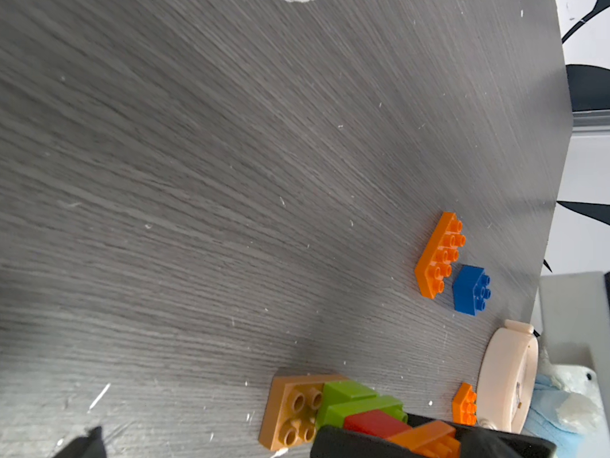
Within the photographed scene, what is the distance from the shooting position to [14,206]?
0.336 ft

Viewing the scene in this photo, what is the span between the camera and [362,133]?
0.765ft

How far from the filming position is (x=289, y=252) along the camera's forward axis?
0.638 ft

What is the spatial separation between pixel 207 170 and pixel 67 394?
8.9cm

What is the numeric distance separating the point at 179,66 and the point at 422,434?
0.580 feet

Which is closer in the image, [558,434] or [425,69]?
[425,69]

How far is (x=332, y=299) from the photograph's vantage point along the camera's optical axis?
22.8 centimetres

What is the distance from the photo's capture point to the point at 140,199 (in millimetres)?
131

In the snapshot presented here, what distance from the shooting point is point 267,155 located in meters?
0.176

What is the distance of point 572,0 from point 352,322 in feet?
2.004

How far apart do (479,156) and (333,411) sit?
0.297 meters

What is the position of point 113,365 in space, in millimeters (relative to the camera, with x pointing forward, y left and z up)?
(129, 68, -45)

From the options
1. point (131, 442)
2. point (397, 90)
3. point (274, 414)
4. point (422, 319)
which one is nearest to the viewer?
point (131, 442)

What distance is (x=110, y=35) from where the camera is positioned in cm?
11.9

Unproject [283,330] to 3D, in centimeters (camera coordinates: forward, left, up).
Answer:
(19.7, 1.1, -4.9)

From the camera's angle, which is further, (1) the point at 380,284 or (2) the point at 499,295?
(2) the point at 499,295

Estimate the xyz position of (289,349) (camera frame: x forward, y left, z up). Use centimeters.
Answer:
(20.3, 0.8, -6.0)

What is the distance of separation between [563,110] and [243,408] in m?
0.748

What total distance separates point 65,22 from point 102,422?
0.399 feet

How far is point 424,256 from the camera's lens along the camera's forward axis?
0.315 m

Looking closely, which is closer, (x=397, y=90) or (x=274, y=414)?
(x=274, y=414)

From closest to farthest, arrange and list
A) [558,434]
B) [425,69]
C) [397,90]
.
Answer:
[397,90] → [425,69] → [558,434]

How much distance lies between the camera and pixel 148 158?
0.434 ft
